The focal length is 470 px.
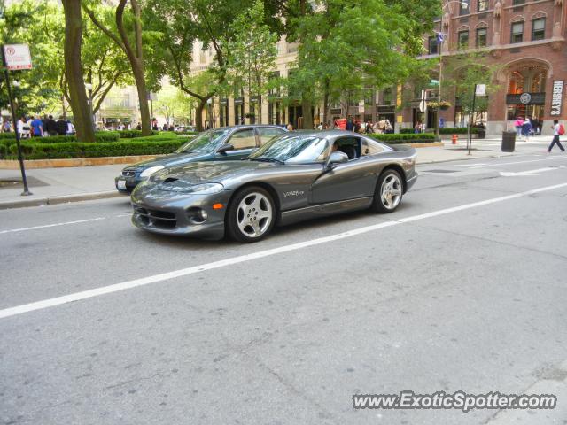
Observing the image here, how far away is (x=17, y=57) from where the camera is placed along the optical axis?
32.4ft

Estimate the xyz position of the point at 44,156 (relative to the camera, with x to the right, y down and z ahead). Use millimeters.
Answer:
(-8272, -1949, 16438)

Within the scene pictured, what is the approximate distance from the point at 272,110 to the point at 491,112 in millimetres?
25680

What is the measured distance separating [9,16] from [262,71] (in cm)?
1323

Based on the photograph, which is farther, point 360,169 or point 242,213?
point 360,169

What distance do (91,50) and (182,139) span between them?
16.6 meters

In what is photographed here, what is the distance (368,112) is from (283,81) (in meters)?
40.2

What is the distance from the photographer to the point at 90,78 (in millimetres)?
37719

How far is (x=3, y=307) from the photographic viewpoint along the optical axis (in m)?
3.98

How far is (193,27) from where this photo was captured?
31.9 m

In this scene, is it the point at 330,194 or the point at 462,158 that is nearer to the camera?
the point at 330,194

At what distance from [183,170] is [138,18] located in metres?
19.6

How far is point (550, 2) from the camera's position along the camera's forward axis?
45.2 m

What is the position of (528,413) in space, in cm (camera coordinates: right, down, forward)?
(135, 111, 262)

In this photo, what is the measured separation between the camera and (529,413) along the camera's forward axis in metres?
2.61

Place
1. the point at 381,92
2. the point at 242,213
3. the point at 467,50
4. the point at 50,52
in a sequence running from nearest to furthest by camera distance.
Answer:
the point at 242,213, the point at 50,52, the point at 467,50, the point at 381,92

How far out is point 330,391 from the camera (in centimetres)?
276

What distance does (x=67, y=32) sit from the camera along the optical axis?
1739 centimetres

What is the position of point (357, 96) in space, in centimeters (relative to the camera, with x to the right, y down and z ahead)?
(382, -601, 2447)

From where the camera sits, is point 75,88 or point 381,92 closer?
point 75,88

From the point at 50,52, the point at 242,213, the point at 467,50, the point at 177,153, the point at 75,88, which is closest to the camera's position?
the point at 242,213

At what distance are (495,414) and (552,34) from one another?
52.4 meters

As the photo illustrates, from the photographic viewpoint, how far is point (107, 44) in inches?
1251
